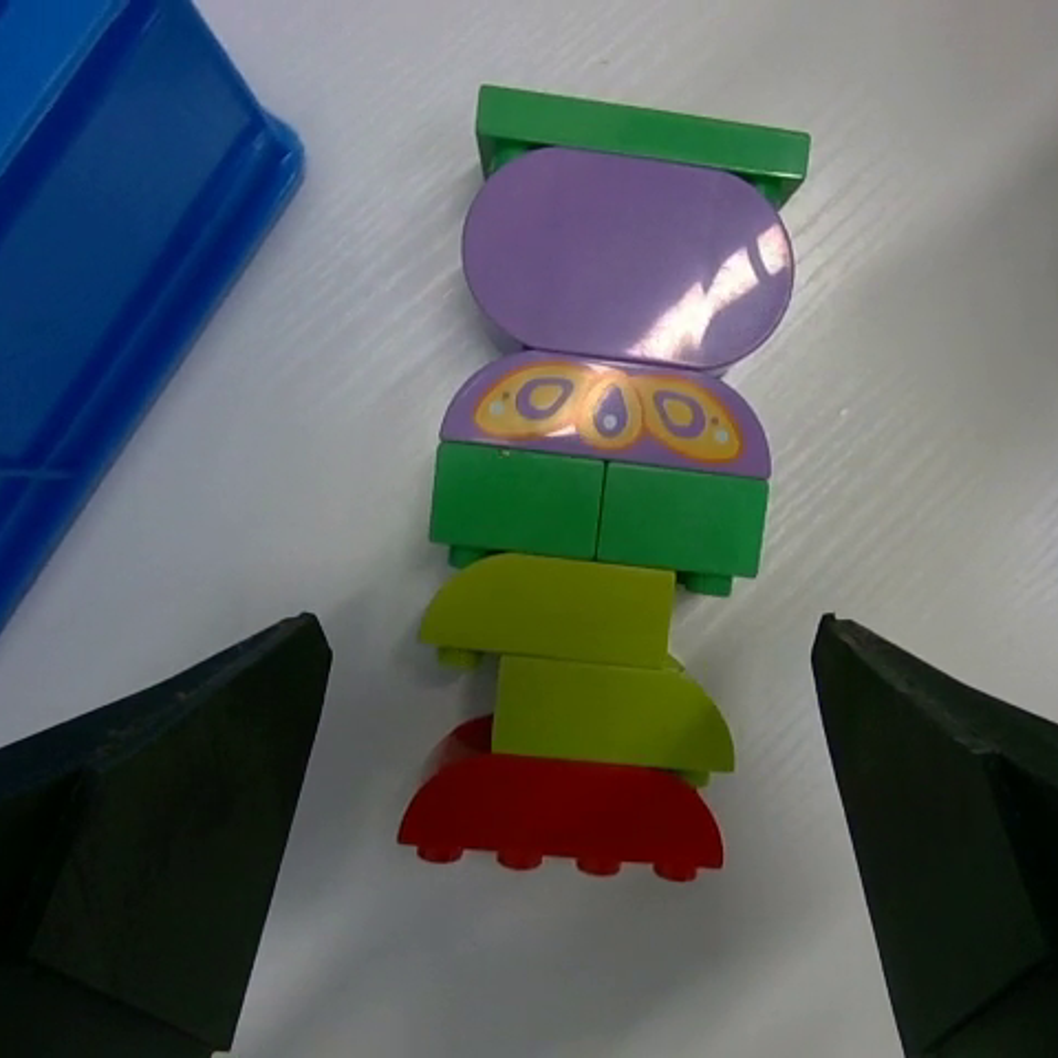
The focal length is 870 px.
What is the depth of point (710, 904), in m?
0.20
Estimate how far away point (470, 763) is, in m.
0.16
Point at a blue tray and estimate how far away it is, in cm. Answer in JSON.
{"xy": [91, 166], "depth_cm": 12.9}
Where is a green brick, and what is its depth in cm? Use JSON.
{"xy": [516, 120], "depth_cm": 15.9}
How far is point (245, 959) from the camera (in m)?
0.12
